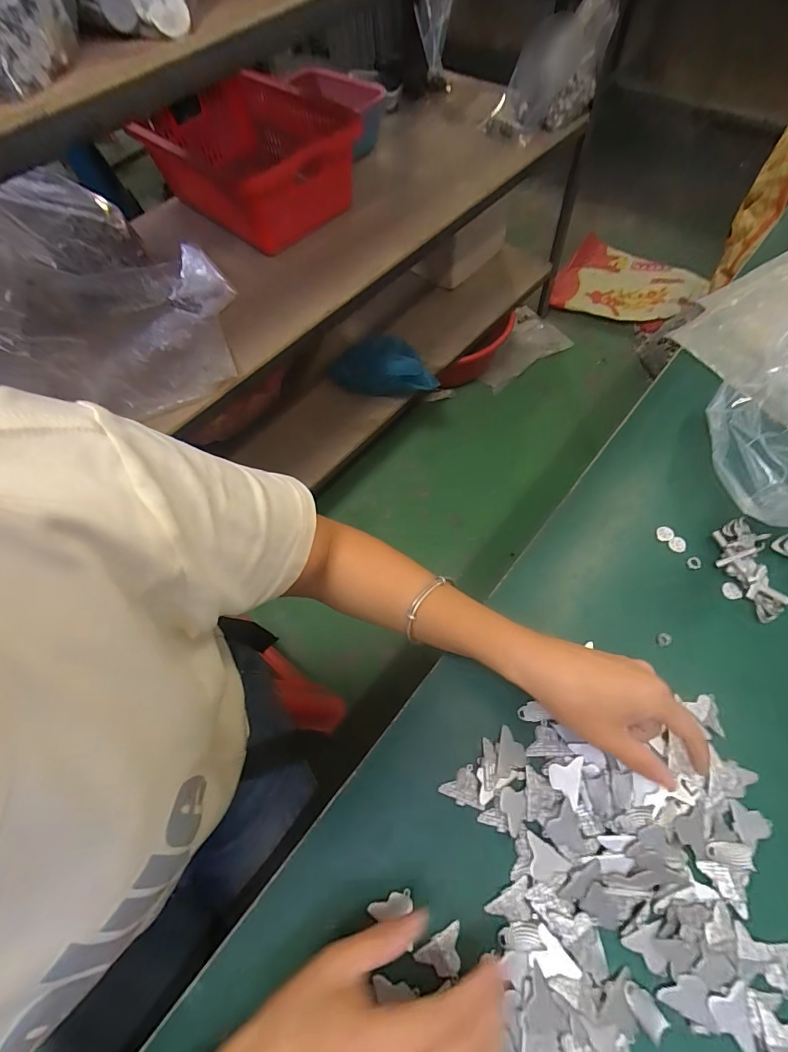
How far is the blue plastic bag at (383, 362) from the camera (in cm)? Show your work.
Endpoints: (330, 377), (436, 378)
Actual size ~ 28.7 cm
Size in pixels = sqrt((436 - 330)**2 + (378 - 377)**2) = 106 px
Focal length ~ 420 px
Depth = focal length * actual size / size in pixels = 420 * 28.7 / 106 = 113.7 cm
